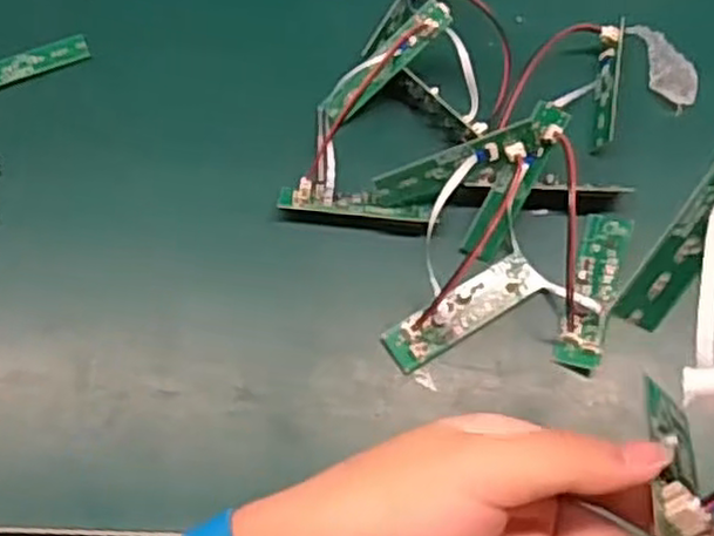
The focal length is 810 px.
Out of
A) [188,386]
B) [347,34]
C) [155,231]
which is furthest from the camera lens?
[347,34]

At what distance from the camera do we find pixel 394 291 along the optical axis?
1.384ft

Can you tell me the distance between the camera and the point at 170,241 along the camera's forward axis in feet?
1.430

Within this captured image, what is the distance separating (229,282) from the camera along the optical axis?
0.423m

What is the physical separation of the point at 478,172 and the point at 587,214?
6.1 centimetres

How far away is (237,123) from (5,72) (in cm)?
14.1

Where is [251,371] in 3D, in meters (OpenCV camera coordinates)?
(-0.052, 0.051, 0.398)

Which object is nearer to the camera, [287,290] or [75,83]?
[287,290]

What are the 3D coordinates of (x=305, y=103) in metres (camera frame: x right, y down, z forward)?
(-0.031, -0.097, 0.472)

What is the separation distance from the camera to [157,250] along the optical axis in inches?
17.05

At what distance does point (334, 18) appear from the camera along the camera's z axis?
0.489m

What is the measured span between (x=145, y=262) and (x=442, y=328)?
0.527 ft

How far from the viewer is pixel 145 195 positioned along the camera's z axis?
1.462 feet

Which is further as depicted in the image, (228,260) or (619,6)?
(619,6)

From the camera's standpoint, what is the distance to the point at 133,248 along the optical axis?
43.1 centimetres

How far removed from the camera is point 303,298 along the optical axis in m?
0.417

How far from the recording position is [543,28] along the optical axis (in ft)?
1.578

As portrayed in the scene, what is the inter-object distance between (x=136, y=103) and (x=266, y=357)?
0.177 meters

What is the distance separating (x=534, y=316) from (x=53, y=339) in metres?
0.243

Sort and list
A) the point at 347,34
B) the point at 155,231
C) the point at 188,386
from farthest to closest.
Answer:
the point at 347,34
the point at 155,231
the point at 188,386

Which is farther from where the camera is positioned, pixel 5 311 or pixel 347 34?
pixel 347 34

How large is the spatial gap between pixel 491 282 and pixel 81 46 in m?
0.279

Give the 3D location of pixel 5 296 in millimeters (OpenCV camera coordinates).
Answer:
(-184, 15, 408)
